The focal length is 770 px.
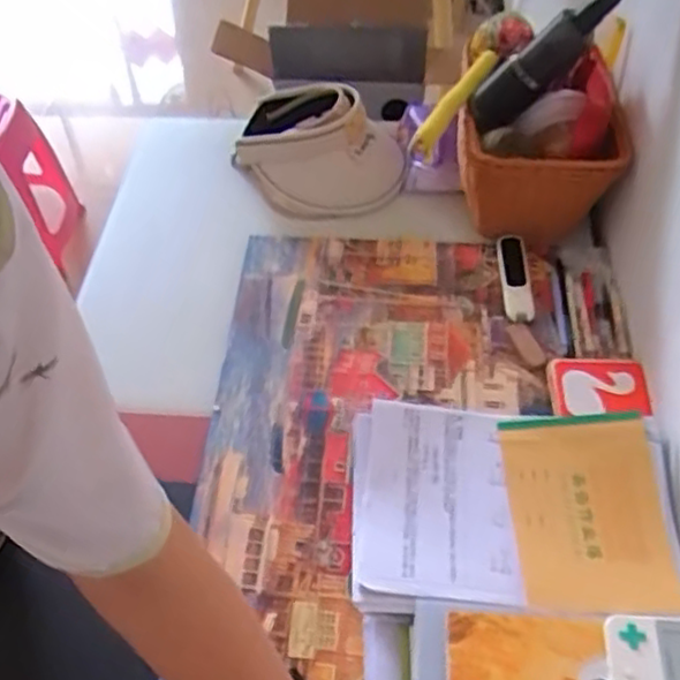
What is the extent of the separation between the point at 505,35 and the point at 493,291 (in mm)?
346

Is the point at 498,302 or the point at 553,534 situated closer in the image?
the point at 553,534

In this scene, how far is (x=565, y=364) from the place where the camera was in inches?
35.68

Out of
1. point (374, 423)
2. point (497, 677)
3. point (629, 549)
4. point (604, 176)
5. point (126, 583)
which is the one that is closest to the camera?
point (126, 583)

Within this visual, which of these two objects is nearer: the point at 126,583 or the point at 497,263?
the point at 126,583

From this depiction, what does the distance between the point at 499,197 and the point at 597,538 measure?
46.5 cm

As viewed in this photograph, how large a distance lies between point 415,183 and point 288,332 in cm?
30.8

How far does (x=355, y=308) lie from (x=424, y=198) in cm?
22.5

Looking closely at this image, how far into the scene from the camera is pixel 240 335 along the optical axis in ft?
3.224

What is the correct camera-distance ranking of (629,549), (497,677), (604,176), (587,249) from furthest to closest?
1. (587,249)
2. (604,176)
3. (629,549)
4. (497,677)

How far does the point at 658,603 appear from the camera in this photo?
71.9 centimetres

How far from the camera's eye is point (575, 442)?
806 mm

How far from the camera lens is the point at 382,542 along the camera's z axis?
75.2 centimetres

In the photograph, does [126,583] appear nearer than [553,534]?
Yes

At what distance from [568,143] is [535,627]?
60.5cm

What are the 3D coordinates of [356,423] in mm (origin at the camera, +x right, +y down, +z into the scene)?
(18, 91, 838)

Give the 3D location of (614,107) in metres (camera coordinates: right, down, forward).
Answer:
(0.337, -0.284, 0.977)

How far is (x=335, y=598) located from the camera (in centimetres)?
75.7

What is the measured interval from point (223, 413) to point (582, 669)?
1.530ft

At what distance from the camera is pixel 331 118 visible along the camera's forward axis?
1.103m

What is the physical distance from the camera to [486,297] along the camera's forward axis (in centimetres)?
101.9

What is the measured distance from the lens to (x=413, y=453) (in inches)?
31.93

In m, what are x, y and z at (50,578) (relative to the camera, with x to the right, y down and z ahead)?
(-0.313, 0.257, 0.814)
